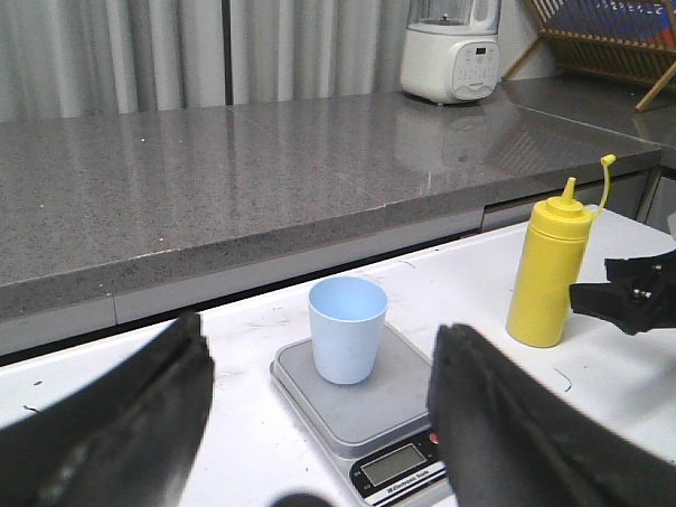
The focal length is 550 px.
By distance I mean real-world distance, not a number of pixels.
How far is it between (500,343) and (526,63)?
4.282ft

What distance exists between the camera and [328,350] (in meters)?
0.511

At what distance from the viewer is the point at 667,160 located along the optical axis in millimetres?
1118

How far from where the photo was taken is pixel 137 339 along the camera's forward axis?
63.9 cm

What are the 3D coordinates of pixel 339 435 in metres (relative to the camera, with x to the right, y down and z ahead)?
(0.001, 0.157, 0.482)

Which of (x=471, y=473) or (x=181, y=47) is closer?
(x=471, y=473)

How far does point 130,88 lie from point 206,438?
2.828 feet

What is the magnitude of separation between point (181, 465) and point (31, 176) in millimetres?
847

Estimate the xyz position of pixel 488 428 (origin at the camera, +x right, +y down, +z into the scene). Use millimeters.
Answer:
(24, 28, 90)

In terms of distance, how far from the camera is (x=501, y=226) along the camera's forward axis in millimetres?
970

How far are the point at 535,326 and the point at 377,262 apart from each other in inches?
10.61

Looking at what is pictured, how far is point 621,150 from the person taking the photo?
108.0cm

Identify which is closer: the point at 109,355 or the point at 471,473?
the point at 471,473

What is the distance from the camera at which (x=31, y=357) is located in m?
0.610

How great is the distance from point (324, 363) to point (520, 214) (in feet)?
1.934

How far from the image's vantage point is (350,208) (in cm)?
76.2

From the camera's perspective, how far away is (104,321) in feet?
2.083

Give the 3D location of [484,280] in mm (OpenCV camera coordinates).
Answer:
(210, 38, 795)

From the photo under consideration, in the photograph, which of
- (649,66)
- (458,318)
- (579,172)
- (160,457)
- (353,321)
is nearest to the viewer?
(160,457)

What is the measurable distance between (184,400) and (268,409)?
47.7cm

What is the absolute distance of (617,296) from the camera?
1.763 feet

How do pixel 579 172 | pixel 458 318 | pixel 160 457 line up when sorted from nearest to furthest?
pixel 160 457
pixel 458 318
pixel 579 172

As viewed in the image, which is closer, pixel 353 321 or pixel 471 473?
pixel 471 473
